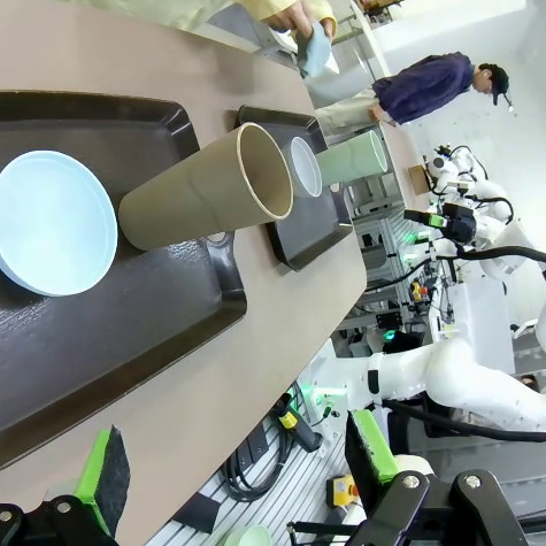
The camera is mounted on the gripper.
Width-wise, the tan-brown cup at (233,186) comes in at 2.8 in.
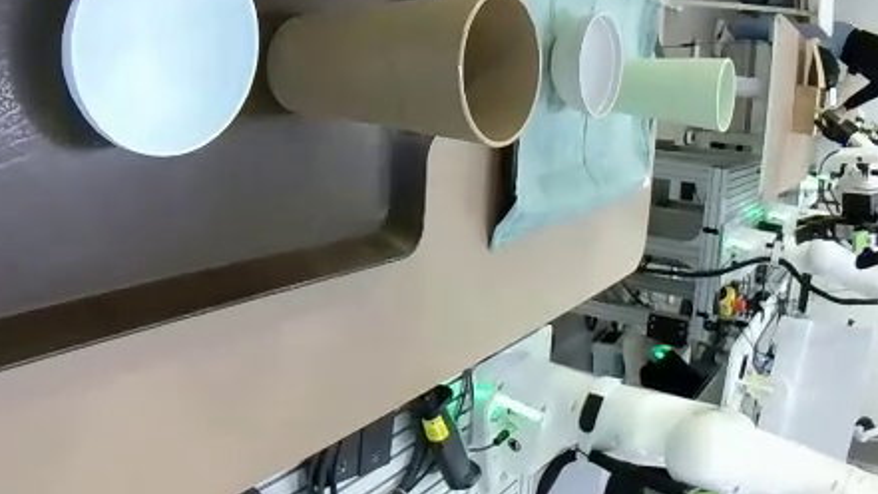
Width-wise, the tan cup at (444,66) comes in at 2.8 in.
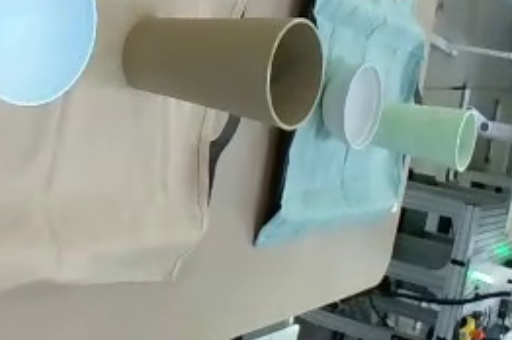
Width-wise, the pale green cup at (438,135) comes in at 3.0 in.
